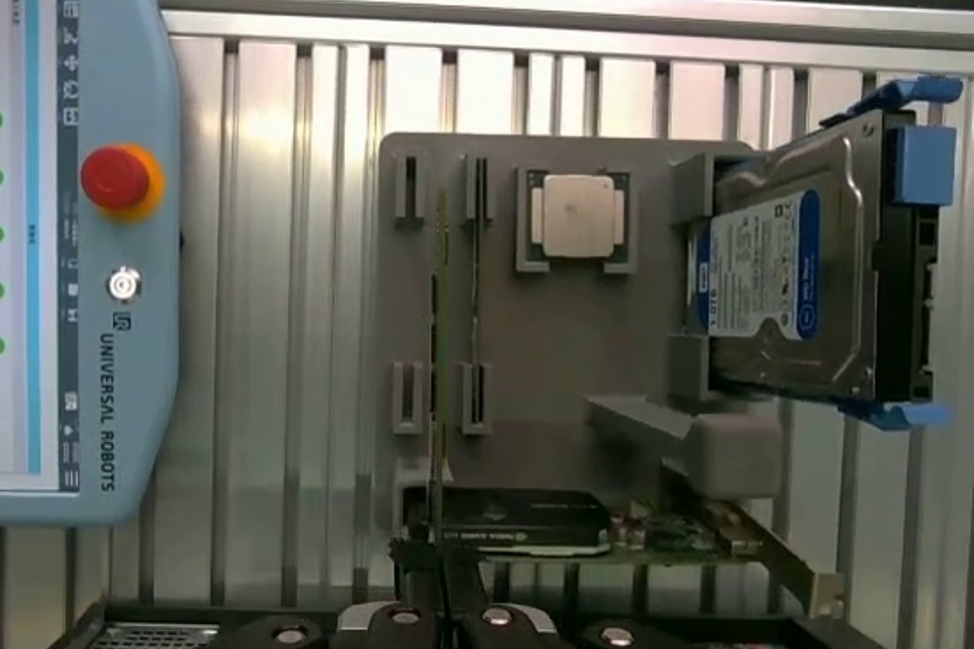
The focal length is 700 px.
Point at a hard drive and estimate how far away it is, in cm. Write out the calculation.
Position in the image: (810, 269)
Edges: (807, 396), (816, 132)
Size in the image = sqrt((816 - 807)**2 + (396 - 132)**2) = 264 px
Actual size ~ 10.2 cm
Depth = focal length * actual size / size in the image = 700 * 10.2 / 264 = 27.0 cm
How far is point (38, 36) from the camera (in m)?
0.34
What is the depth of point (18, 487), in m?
0.35
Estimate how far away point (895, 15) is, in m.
0.39
